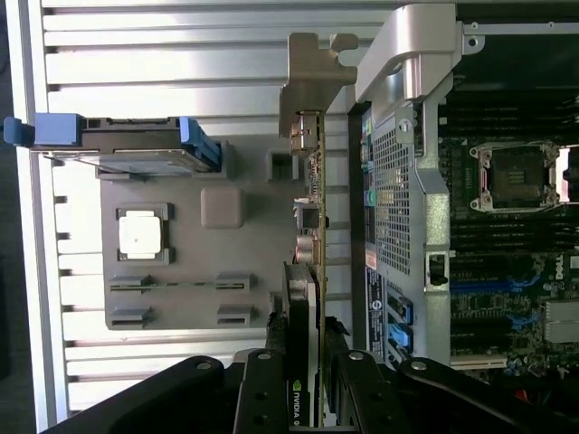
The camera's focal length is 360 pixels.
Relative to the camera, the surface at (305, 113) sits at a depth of 143 mm.
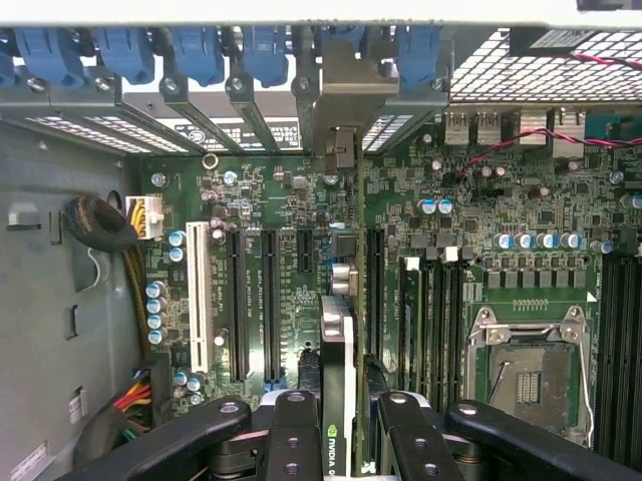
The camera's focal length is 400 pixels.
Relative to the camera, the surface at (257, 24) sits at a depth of 82 mm.
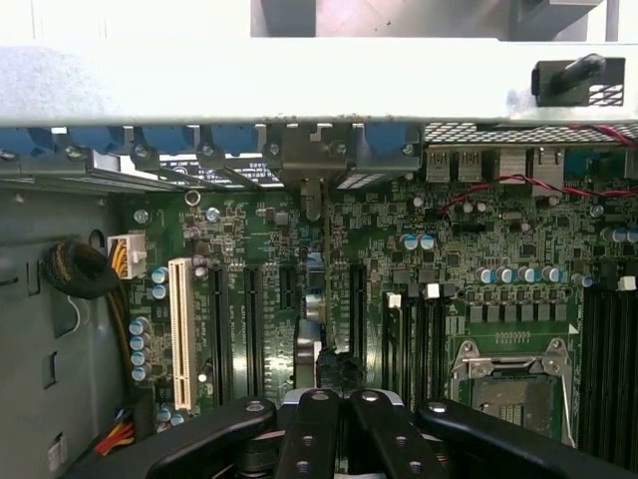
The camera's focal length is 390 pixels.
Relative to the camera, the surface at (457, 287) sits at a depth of 235 mm.
